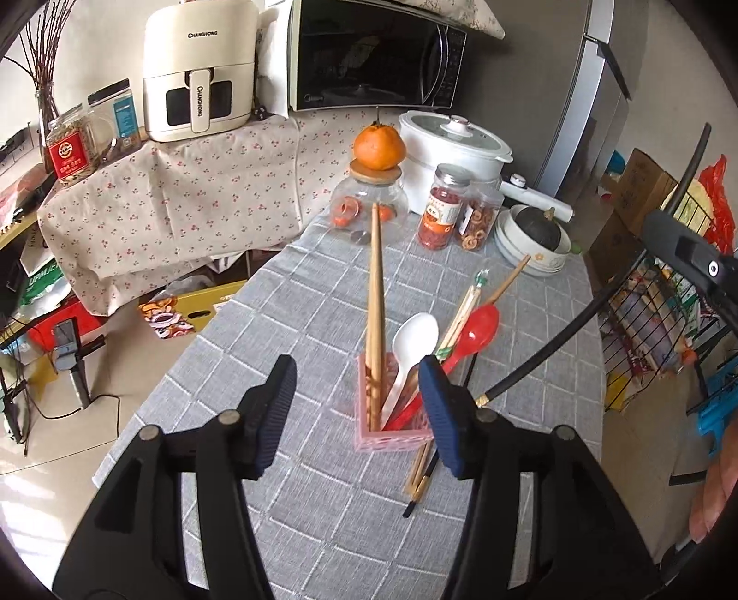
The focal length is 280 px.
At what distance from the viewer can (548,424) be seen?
289mm

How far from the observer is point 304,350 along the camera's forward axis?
338 millimetres

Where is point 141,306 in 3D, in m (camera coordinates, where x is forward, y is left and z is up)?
(0.479, 0.457, -0.034)

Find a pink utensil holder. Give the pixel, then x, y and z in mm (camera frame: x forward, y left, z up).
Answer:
[392,434], at (194, -28, -108)

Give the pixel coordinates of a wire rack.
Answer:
(655, 323)

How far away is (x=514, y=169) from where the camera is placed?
704mm

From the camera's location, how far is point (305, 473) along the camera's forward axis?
243mm

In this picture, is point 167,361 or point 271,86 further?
point 167,361

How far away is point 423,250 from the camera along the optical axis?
19.05 inches

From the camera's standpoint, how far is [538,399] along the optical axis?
31.4 centimetres

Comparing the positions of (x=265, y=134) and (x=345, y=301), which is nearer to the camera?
(x=345, y=301)

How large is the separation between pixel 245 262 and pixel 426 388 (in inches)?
24.42

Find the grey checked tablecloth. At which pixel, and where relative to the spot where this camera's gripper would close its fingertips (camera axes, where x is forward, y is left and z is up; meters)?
(300, 333), offset (0.222, 0.070, -0.018)

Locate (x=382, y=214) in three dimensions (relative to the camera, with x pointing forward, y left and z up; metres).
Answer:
(0.510, -0.048, 0.140)

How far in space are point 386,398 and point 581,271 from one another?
0.584m

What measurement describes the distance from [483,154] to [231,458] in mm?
506

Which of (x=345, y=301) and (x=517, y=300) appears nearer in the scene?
(x=345, y=301)

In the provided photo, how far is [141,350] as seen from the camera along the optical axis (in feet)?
1.806

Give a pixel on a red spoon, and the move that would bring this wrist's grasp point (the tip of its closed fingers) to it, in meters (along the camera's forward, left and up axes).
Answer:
(475, 330), offset (0.075, -0.093, 0.004)

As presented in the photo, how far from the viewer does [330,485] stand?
23.8 cm

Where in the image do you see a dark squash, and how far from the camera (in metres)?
(538, 236), 0.422 metres

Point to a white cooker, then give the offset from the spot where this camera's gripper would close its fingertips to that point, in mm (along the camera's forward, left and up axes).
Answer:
(452,153), offset (285, -162, 265)

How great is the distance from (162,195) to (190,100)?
19.8 cm
